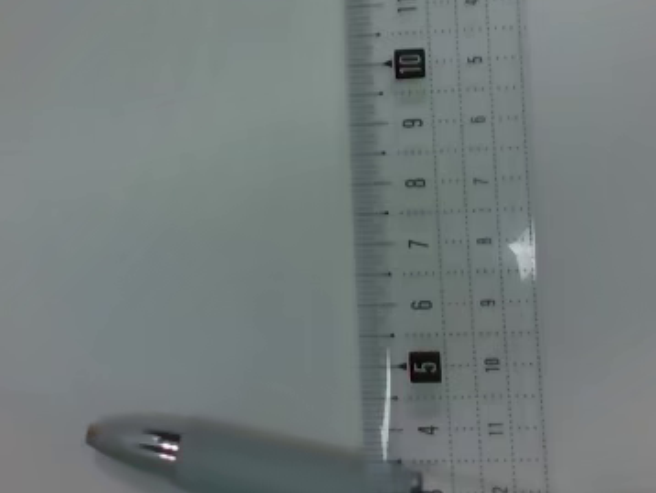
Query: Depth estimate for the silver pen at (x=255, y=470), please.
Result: About 18.4 cm
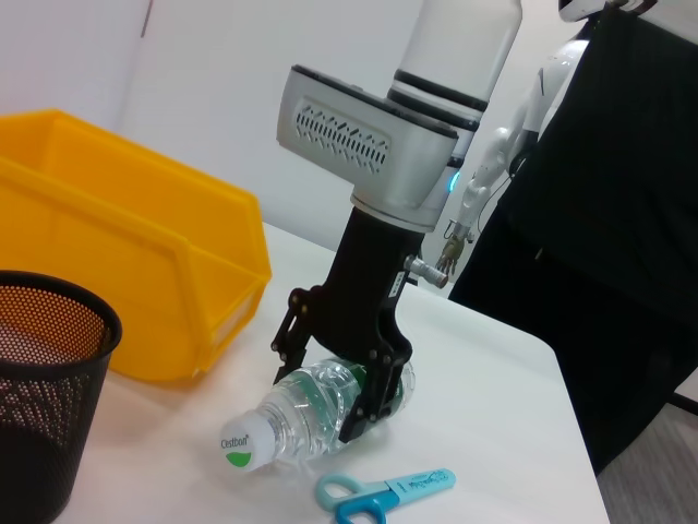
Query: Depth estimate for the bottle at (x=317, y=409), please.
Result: About 42.9 cm
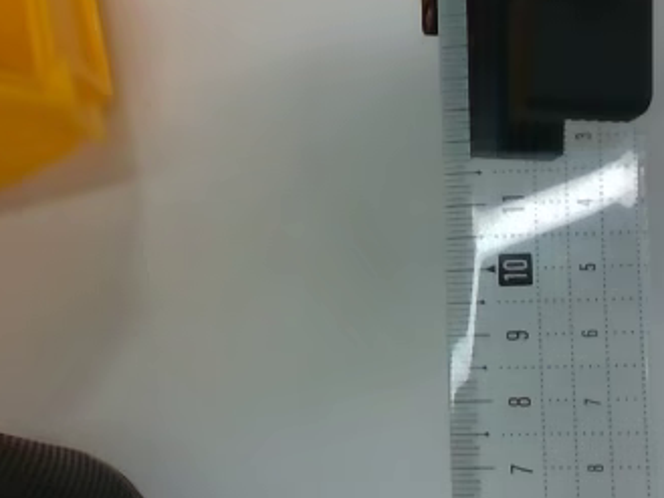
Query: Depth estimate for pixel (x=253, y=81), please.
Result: About 37.9 cm
